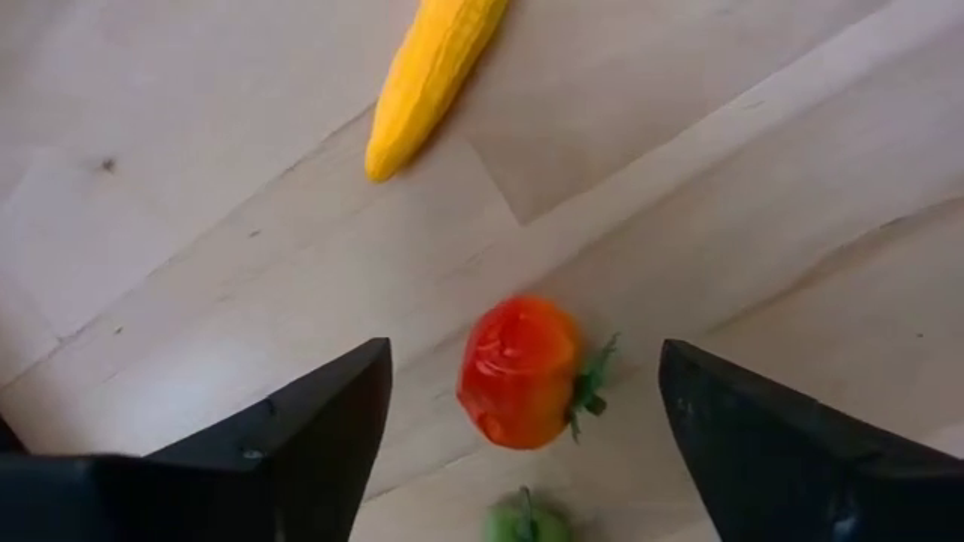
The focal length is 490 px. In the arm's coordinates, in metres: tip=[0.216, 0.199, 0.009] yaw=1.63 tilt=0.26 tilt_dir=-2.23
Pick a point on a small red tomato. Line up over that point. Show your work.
Small red tomato: pixel (527, 386)
Going straight down, the gripper lands at: (531, 361)
Error right in the picture ~ 0.000 m
Error up in the picture ~ 0.000 m
Picture right, in the arm's axes = (cos(yaw), sin(yaw)) = (cos(1.63), sin(1.63)) = (-0.059, 0.998)
Picture up, in the arm's axes = (-sin(yaw), cos(yaw)) = (-0.998, -0.059)
Move = error right * picture right + error up * picture up = 0.000 * (-0.059, 0.998) + 0.000 * (-0.998, -0.059) = (0.000, 0.000) m
Target = tip + move = (0.216, 0.199) + (0.000, 0.000) = (0.216, 0.199) m
Length of the move = sqrt(0.000**2 + 0.000**2) = 0.000 m
Lined up already (within 0.02 m)? 0.000 < 0.02, so yes
